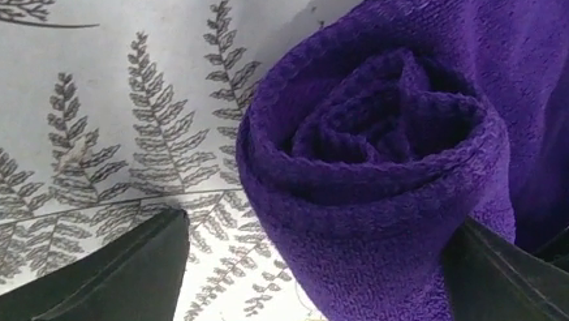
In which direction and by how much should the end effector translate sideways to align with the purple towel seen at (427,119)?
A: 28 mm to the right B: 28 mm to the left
A: 28 mm to the right
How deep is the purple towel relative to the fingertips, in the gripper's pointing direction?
11 mm
